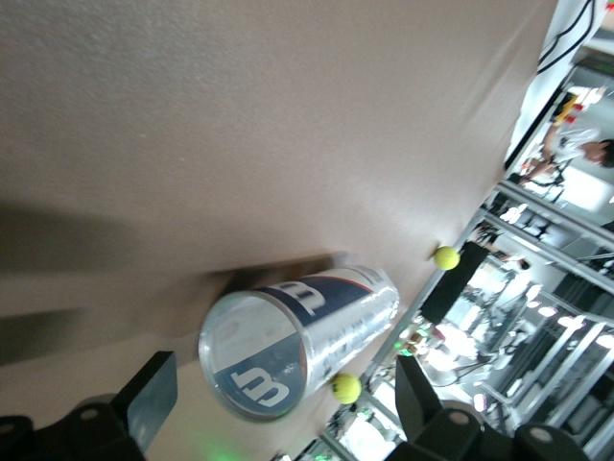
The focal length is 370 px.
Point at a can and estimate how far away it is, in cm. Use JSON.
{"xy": [273, 341], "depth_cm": 21.9}
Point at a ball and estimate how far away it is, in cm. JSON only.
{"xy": [346, 386], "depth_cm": 83.9}
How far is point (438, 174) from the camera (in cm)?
51.3
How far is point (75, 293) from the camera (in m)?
0.14
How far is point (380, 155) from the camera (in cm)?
30.1
